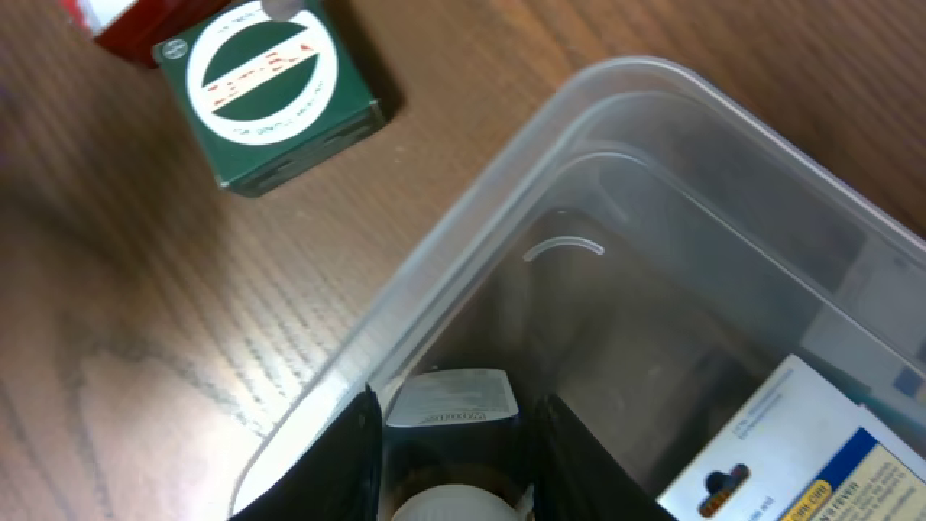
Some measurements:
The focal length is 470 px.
Before grasping the container at pixel [654, 253], should you move the gripper right?
yes

The dark green ointment box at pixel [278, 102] — how much sideways and how much up or down to line up? A rough figure will do.
65mm to the left, 53mm up

How far forward along the approach axis does the container at pixel [654, 253] sit relative to the gripper's fingertips? A rough figure will do.
97mm

